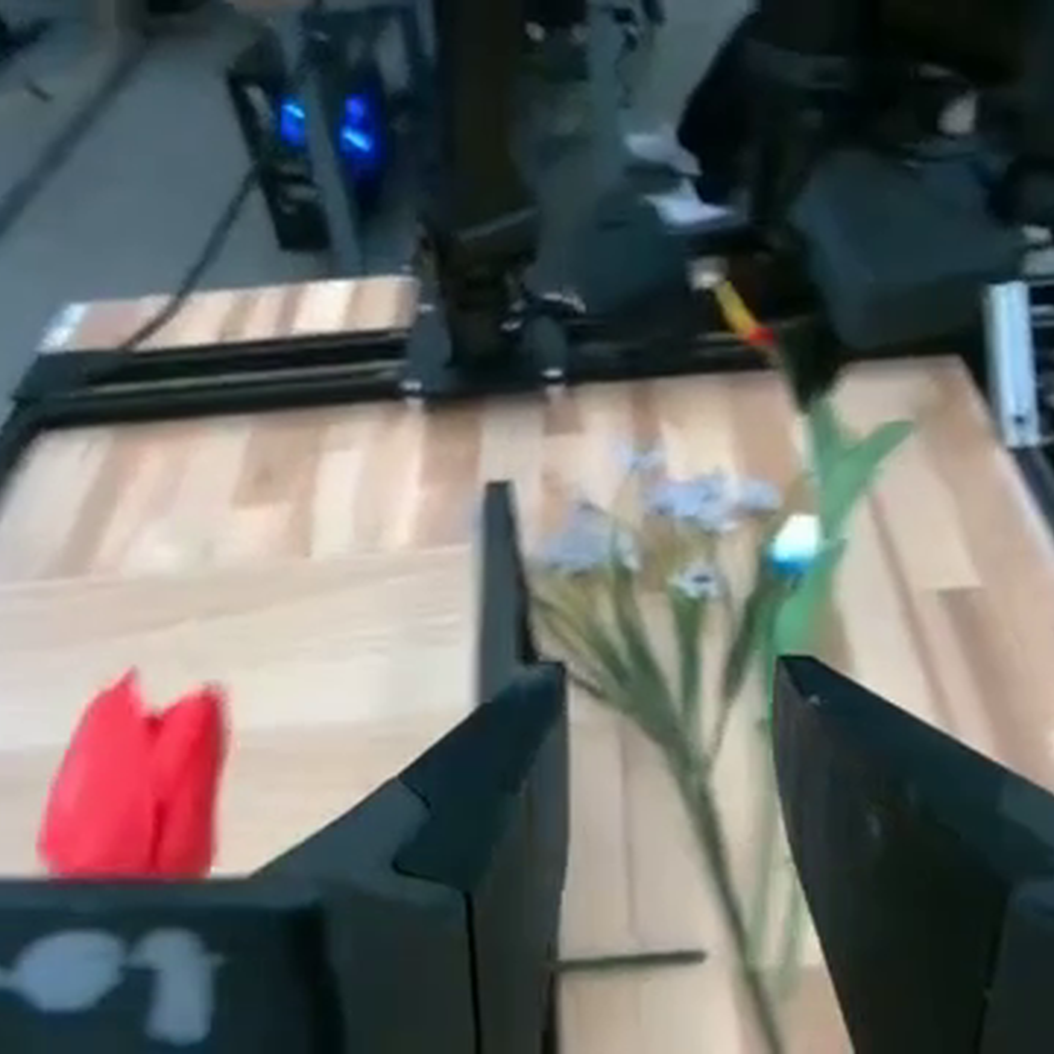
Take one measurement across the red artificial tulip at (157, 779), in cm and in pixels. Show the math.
Physical size ≈ 3.0 cm
Endpoints: (60, 770), (217, 785)
Size in pixels = √((217 - 60)² + (785 - 770)²) = 158 px
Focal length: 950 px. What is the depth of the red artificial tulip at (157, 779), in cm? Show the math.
Depth = focal length × physical size / size in pixels = 950 × 3.0 / 158 = 18.0 cm
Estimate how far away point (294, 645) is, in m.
0.380
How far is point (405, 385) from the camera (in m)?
0.713
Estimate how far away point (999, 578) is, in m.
0.565
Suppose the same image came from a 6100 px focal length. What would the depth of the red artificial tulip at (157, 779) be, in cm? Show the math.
Depth = focal length × physical size / size in pixels = 6100 × 3.0 / 158 = 115.8 cm
